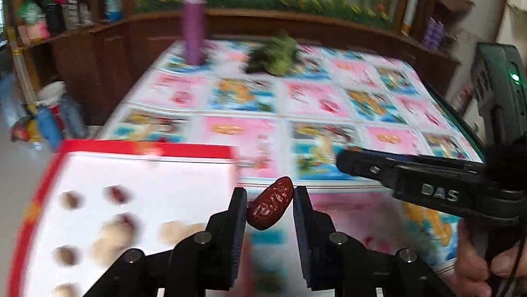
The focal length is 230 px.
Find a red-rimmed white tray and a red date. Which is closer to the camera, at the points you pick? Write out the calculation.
Red-rimmed white tray: pixel (138, 174), depth: about 25.7 cm
Red date: pixel (270, 204), depth: about 10.8 cm
Comparison: 10.8 < 25.7
Answer: red date
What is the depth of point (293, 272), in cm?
19.9
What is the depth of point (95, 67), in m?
1.092
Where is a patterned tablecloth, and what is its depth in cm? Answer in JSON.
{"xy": [309, 98], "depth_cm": 45.1}
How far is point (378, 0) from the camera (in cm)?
121.1
